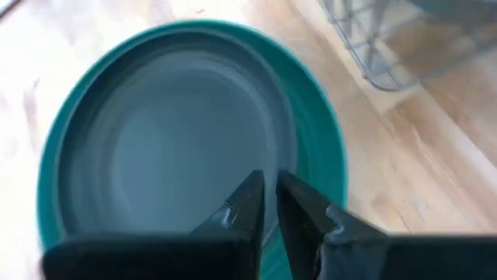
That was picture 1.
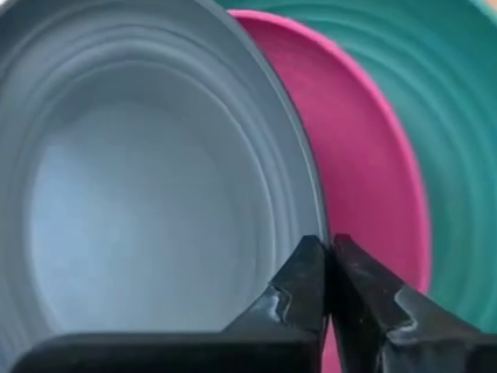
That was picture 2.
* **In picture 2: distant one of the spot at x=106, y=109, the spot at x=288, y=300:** The spot at x=106, y=109
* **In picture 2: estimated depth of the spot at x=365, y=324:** 6.6 centimetres
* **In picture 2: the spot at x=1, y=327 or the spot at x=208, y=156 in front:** The spot at x=208, y=156
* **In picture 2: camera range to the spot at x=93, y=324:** 17.7 centimetres
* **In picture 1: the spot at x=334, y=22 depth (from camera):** 22.8 centimetres
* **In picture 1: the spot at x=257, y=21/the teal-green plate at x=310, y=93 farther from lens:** The spot at x=257, y=21
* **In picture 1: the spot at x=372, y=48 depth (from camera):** 21.7 centimetres
